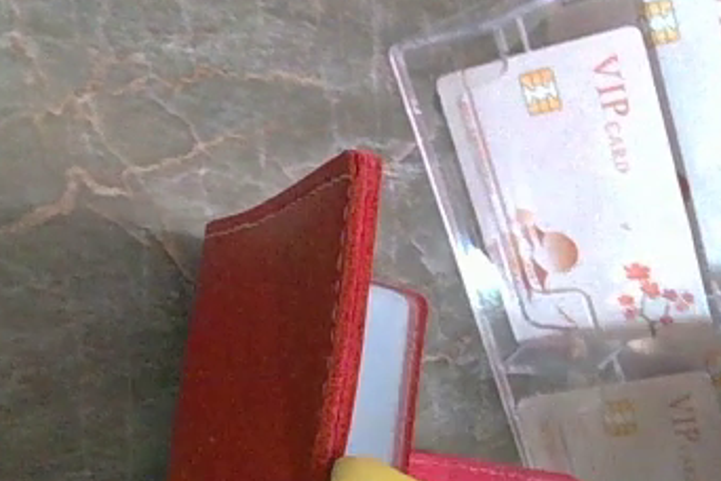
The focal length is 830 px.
A curtain is raised over the photo from its bottom edge. Which of the white card @ (559,125) or the wallet gets covered first? the wallet
If this picture were rotated 90 degrees counterclockwise, which of the wallet or the white card @ (559,125) would be further left? the white card
If the wallet is dragged toward the white card @ (559,125), which side of the wallet trails, right or left? left
Assuming identical actual sizes, which would cover more pixels: the white card @ (559,125) or the wallet? the wallet
To crop the white card @ (559,125) out of this picture while leaving the wallet in, which edge, right or left, should the crop come from? right
If a function returns true when its first argument is nearer the camera, does `check(the wallet, the white card @ (559,125))` return true? yes
